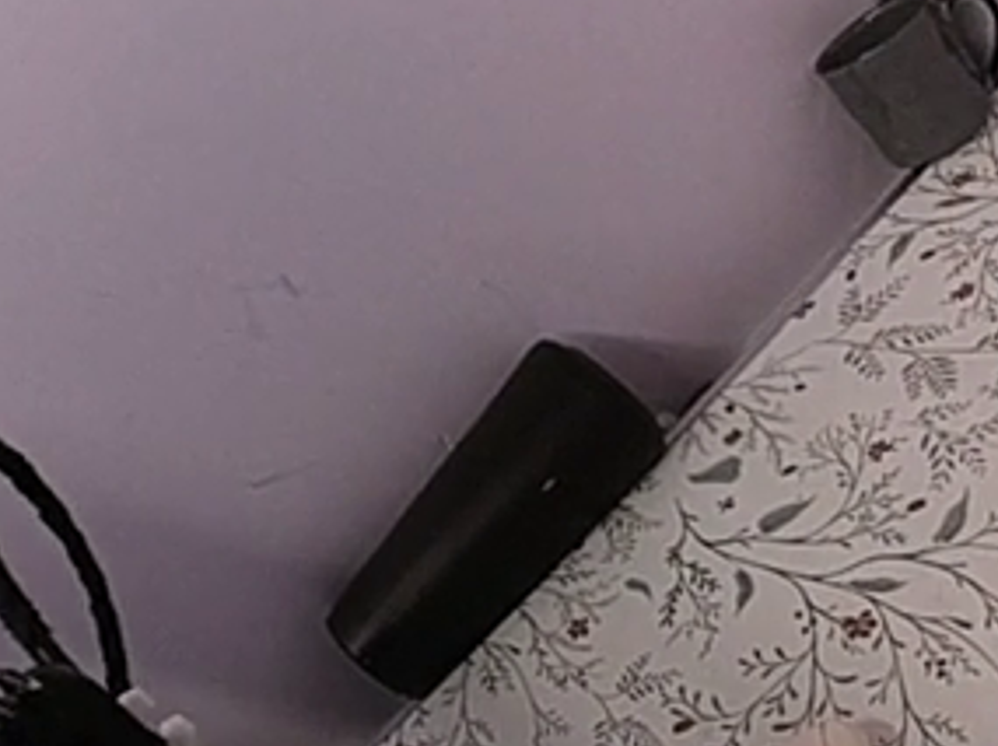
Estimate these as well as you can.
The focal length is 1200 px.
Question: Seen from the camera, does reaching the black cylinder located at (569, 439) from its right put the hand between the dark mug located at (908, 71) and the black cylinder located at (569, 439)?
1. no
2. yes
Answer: 2

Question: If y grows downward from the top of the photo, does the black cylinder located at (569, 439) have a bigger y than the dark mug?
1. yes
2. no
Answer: 1

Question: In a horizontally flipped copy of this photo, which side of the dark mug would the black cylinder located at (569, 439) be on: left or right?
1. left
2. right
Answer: 2

